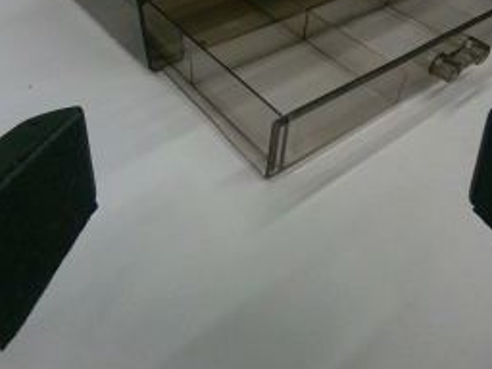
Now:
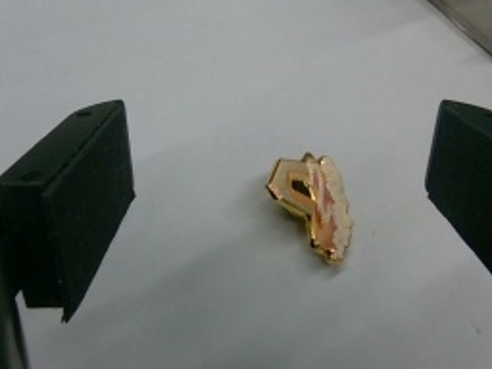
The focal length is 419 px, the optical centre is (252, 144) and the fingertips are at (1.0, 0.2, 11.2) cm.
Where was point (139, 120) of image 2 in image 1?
out of view
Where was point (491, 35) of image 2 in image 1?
[259, 142]
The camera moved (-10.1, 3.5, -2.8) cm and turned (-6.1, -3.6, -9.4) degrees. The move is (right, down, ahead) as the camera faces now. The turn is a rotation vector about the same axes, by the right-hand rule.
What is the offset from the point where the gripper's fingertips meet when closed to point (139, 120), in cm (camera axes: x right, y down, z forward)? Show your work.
In image 1: out of view, so can't triangulate
Depth ≈ 15.3 cm
Right of the camera = (x − centre x) × depth ÷ focal length = (139 − 252) × 15.3 ÷ 419 = -4.1 cm
Down from the camera = (y − centre y) × depth ÷ focal length = (120 − 144) × 15.3 ÷ 419 = -0.9 cm
Offset = (right, down, depth) − fingertips = (-4.1, -0.9, 15.3) − (1.0, 0.2, 11.2) = (-5.1, -1.1, 4.1) cm
Would closing now pinch that exact spot? no
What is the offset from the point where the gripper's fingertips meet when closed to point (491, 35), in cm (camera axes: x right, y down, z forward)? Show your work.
In image 1: (259, 142)
Lens distortion: small
Corrected for the turn = (259, 142) rotated by (6.1, 3.6, 9.4) degrees = (289, 101)
Shift in x = 289 − 491 = -202 px
Pixels from centre = 289 − 252 = 37 px
Depth = (focal length × move right − pixels from centre × move ahead) ÷ shift = (419 × (-10.1) − 37 × (-2.8)) ÷ (-202) = (-4231.9 − (-103.6)) ÷ (-202) = -4128.3 ÷ (-202) = 20.4 cm
Right of the camera ≈ 11.8 cm
Down from the camera ≈ -5.4 cm
Offset = (right, down, depth) − fingertips = (11.8, -5.4, 20.4) − (1.0, 0.2, 11.2) = (10.8, -5.6, 9.2) cm
Would closing now pinch that exact spot? no
